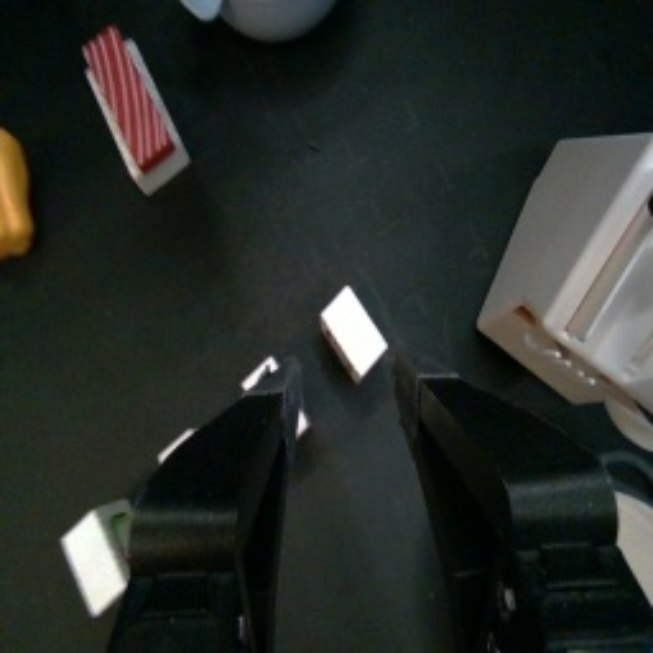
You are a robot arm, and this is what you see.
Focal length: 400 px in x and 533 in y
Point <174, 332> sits 26.6 cm from the camera.
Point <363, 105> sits 28.9 cm from the camera.
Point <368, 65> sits 29.4 cm from the camera.
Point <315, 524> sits 23.9 cm from the camera.
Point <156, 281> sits 27.3 cm from the camera.
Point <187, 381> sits 25.9 cm from the camera.
